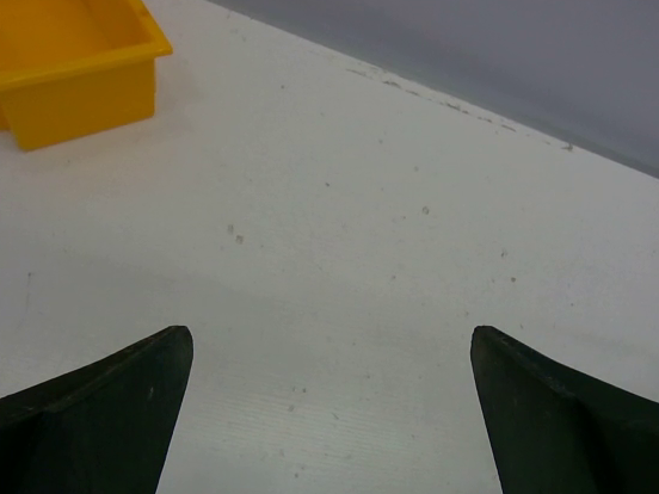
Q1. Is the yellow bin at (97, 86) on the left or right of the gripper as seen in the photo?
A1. left

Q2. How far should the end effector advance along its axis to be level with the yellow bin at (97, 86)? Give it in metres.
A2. 0.244

